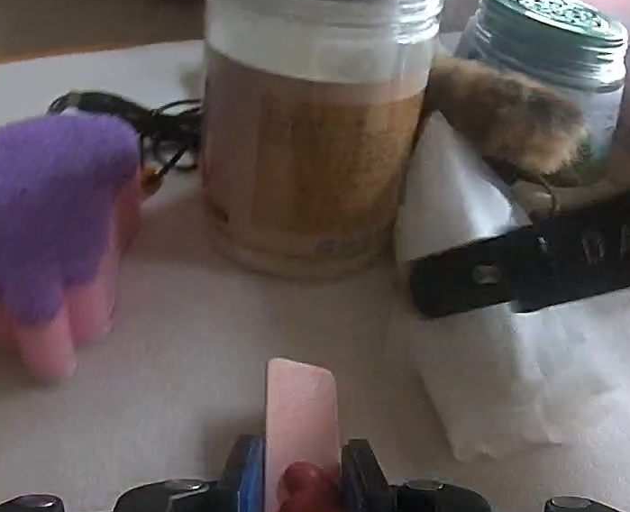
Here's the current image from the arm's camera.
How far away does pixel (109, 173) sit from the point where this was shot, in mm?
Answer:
218 mm.
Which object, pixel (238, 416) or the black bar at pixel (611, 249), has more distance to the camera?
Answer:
Pixel (238, 416).
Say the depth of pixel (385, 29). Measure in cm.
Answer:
18.5 cm.
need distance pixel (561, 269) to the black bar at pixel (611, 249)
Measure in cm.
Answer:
1.3 cm.
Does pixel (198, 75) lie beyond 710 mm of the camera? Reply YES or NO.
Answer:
NO.
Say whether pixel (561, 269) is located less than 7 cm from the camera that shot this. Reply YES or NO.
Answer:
NO.
